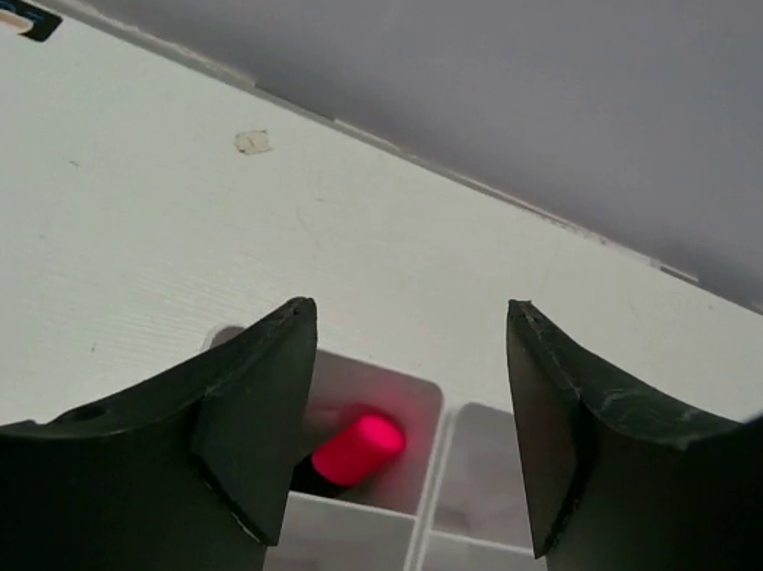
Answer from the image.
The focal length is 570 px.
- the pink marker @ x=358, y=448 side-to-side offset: left 1.0 inches
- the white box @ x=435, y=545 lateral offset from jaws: right 0.3 inches
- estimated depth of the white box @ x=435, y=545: 9.0 inches
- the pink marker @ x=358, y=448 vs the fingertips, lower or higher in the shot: lower
